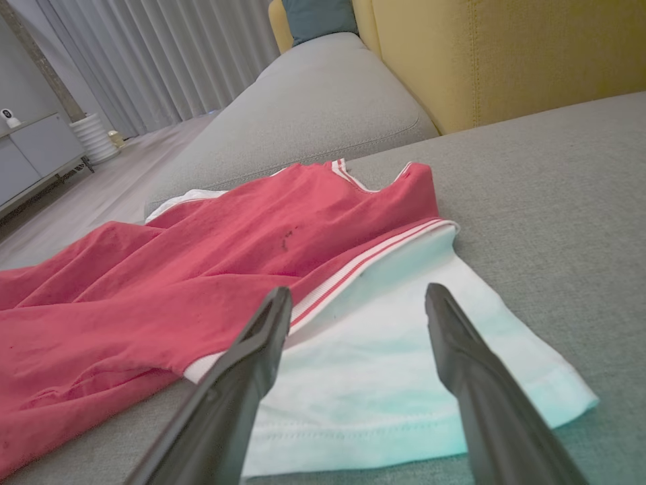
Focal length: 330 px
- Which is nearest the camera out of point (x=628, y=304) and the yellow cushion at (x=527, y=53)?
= point (x=628, y=304)
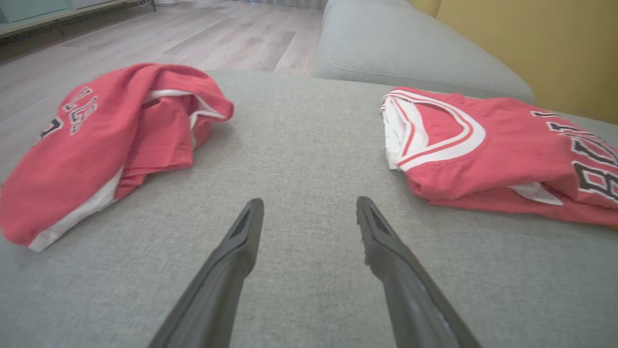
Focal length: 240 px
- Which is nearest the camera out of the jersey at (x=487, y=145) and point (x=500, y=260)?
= point (x=500, y=260)
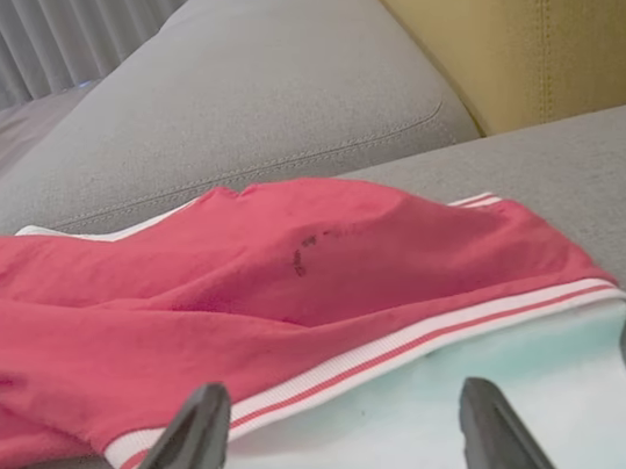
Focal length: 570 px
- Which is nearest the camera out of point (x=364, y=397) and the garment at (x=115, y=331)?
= point (x=364, y=397)
